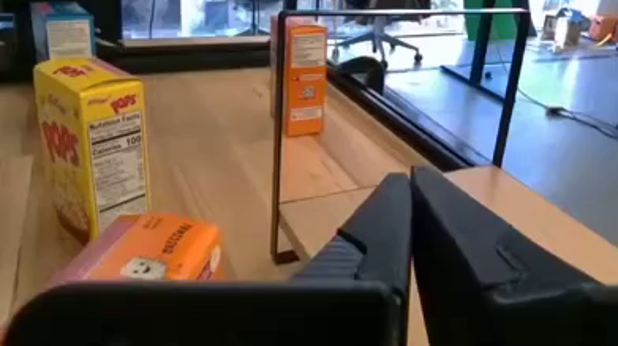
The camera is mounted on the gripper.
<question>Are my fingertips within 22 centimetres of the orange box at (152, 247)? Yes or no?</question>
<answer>Yes</answer>
